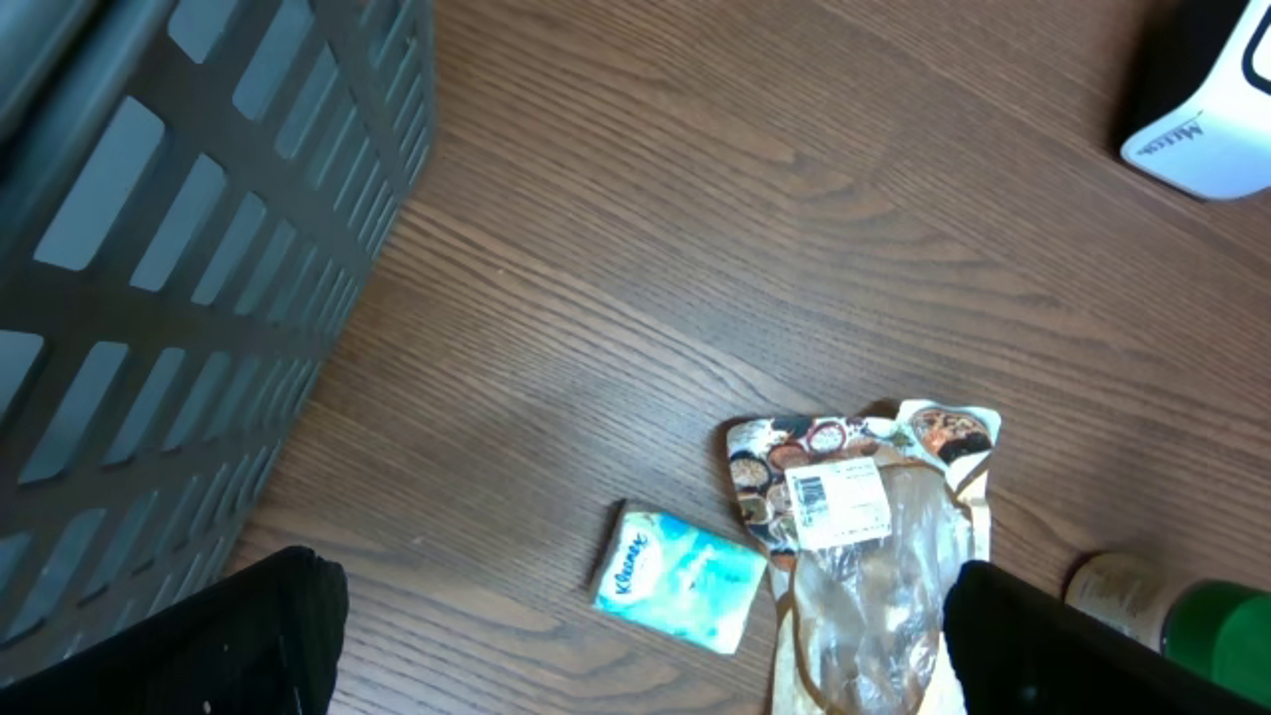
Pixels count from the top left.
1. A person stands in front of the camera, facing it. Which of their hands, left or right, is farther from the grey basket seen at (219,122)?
left
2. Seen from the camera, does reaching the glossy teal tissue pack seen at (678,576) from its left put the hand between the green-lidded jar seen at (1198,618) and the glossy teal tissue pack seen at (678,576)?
no
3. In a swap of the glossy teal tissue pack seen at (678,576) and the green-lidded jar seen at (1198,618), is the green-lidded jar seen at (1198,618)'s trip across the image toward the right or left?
left
